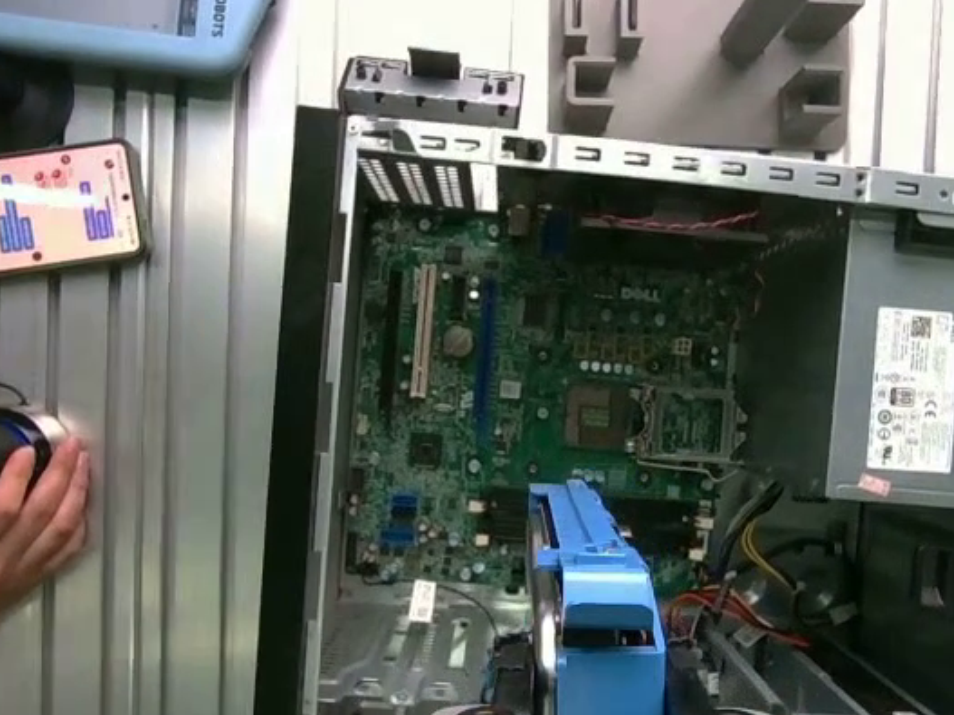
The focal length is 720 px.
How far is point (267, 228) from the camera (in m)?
0.486
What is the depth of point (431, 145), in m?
0.317
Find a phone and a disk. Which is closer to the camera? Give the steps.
Phone: at (49, 209), depth: about 46.9 cm
Disk: at (605, 634), depth: about 14.0 cm
Comparison: 14.0 < 46.9
Answer: disk
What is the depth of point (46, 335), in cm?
48.2
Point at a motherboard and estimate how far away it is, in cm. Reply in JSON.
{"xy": [556, 382], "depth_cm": 48.1}
